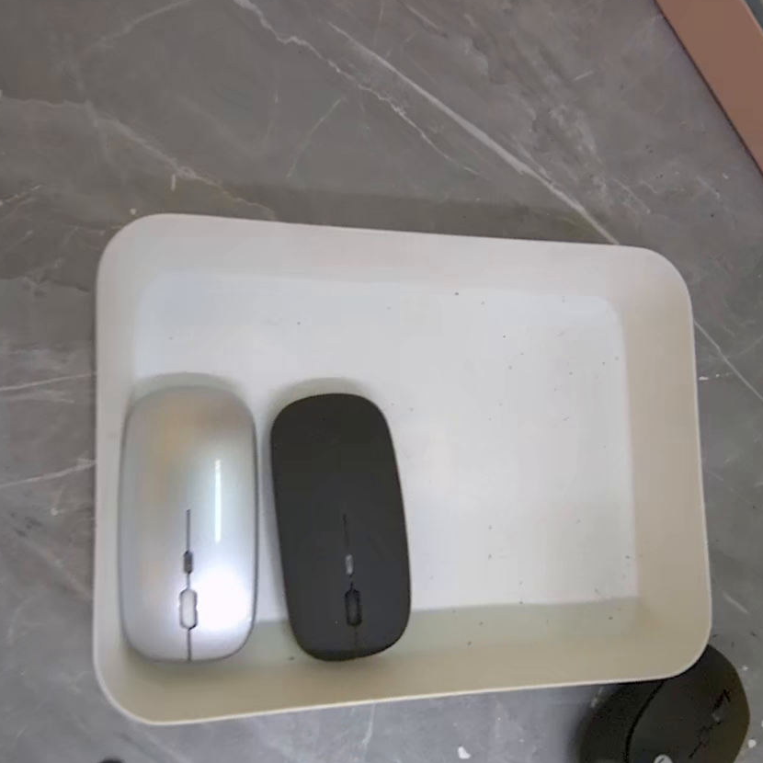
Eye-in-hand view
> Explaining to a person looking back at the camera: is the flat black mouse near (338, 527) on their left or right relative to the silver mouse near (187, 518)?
Left
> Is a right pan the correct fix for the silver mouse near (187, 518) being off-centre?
No
